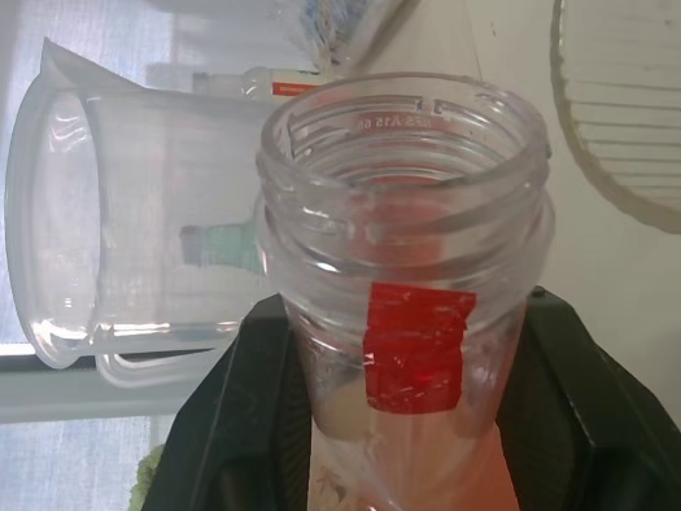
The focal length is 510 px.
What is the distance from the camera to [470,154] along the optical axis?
83 millimetres

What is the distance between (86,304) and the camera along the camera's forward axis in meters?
0.289

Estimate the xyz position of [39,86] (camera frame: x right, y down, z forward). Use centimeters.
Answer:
(-17.2, -9.7, 29.2)

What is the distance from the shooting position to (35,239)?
27.0 centimetres

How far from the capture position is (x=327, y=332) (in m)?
0.068

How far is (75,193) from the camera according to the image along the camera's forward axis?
0.902ft

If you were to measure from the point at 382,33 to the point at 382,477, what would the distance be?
45.2 cm

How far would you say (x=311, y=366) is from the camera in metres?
0.073

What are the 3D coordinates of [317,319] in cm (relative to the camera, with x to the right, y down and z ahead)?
(-0.3, 0.8, 6.8)

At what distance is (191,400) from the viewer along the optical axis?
0.214ft

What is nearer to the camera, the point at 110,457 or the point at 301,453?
the point at 301,453

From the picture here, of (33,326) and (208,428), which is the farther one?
(33,326)

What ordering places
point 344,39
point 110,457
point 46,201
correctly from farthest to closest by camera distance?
1. point 110,457
2. point 344,39
3. point 46,201

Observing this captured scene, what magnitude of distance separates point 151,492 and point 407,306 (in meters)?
0.036

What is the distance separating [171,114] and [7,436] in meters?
0.605

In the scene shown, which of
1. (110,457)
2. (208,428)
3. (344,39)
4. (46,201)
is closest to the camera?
(208,428)

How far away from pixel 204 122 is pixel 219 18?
0.636m

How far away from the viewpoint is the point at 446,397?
69mm

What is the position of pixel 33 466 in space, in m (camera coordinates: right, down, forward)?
(-0.407, 0.279, 0.681)

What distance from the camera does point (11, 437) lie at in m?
0.685

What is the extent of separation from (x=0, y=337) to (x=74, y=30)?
0.481m

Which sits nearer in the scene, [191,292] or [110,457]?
[191,292]

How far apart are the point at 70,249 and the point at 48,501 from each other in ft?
1.863
